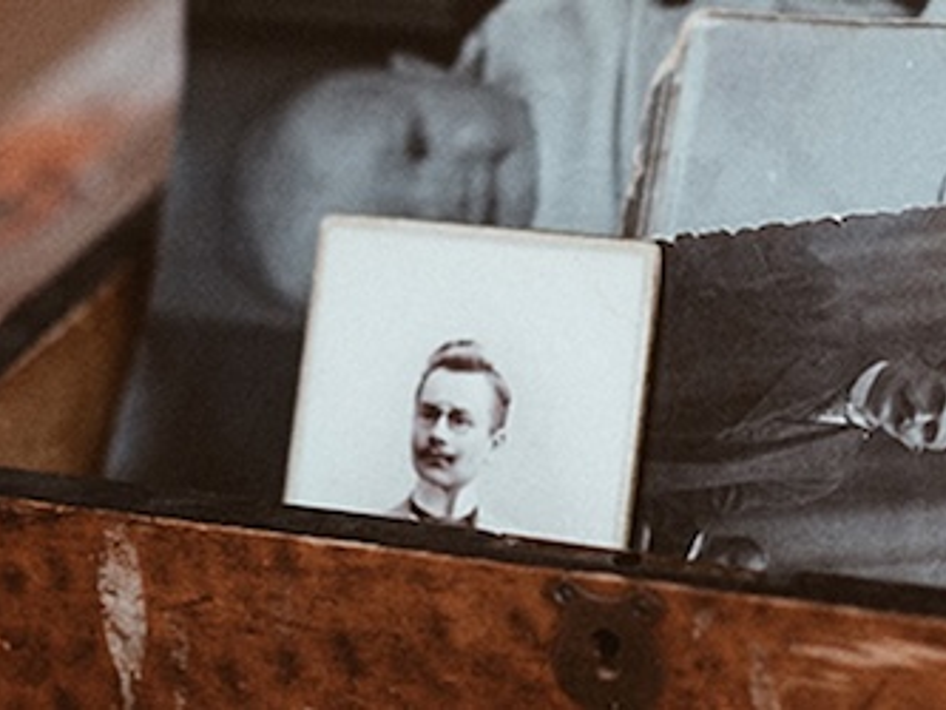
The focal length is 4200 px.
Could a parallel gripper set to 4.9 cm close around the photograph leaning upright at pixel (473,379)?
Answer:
no
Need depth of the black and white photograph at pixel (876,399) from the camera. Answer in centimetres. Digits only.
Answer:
74.6
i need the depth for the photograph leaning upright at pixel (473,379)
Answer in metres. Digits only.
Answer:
0.769
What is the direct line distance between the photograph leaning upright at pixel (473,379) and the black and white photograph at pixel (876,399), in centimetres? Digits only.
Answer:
7.7
